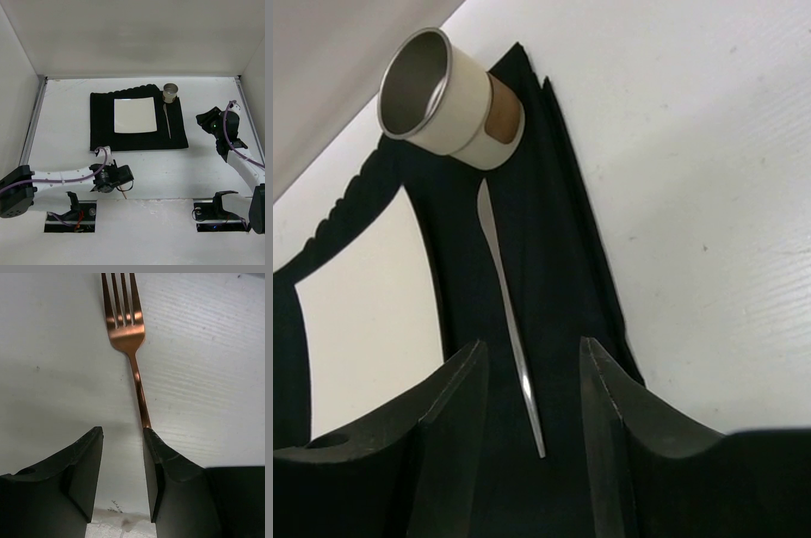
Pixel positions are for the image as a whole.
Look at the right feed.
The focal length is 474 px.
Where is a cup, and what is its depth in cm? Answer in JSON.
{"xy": [442, 99], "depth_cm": 29.0}
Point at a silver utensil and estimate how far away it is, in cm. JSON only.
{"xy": [511, 322], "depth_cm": 33.3}
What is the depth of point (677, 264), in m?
0.27
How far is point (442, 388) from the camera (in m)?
0.10
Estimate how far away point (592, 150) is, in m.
0.32
